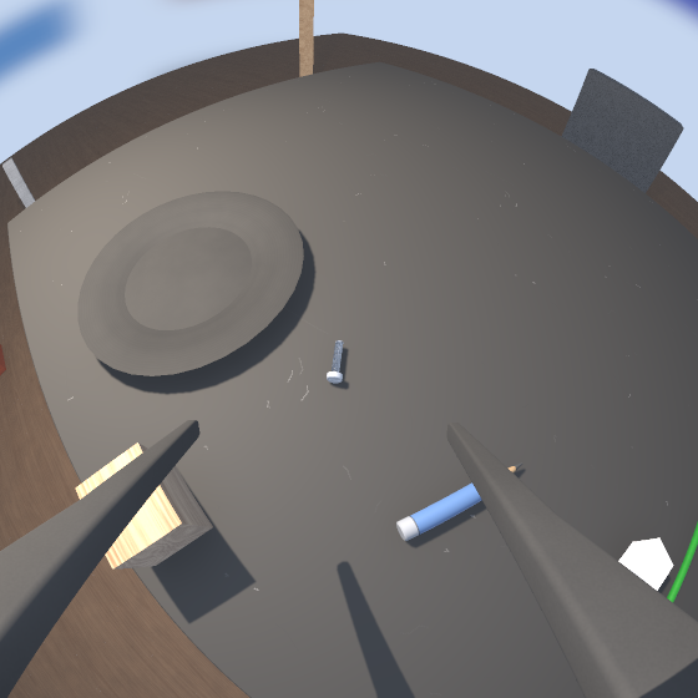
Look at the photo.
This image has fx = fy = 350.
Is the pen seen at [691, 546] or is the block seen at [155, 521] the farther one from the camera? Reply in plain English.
Ranking the pen seen at [691, 546] and the block seen at [155, 521] by depth, the farther comes out as the pen.

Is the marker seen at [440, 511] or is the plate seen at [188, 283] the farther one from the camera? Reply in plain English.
Ranking the marker seen at [440, 511] and the plate seen at [188, 283] by depth, the farther comes out as the plate.

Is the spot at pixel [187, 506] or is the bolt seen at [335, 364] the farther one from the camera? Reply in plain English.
Ranking the spot at pixel [187, 506] and the bolt seen at [335, 364] by depth, the farther comes out as the bolt seen at [335, 364].

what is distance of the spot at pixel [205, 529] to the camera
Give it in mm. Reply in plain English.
The depth of the spot at pixel [205, 529] is 185 mm.

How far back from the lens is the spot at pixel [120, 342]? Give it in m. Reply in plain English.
The spot at pixel [120, 342] is at a depth of 0.244 m.

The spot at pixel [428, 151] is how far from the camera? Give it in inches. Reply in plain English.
Measured from the camera, the spot at pixel [428, 151] is 17.2 in away.

